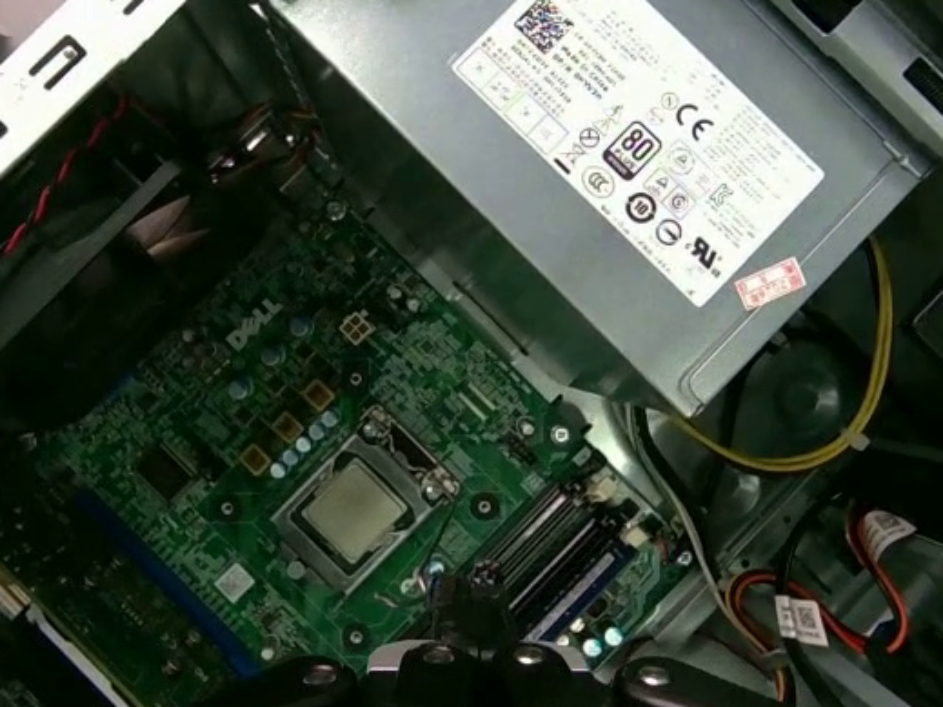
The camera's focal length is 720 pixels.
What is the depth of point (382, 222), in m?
0.310
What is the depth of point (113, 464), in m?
0.296
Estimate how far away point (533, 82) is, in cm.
16.1
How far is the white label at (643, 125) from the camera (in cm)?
16.2
